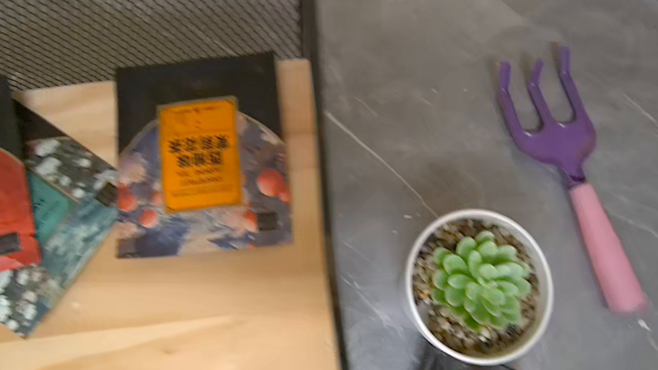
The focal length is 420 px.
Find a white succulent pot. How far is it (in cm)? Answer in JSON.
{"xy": [538, 326], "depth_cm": 26.6}
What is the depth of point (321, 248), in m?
0.20
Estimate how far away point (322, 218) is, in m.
0.20
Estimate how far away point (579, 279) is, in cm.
35.5
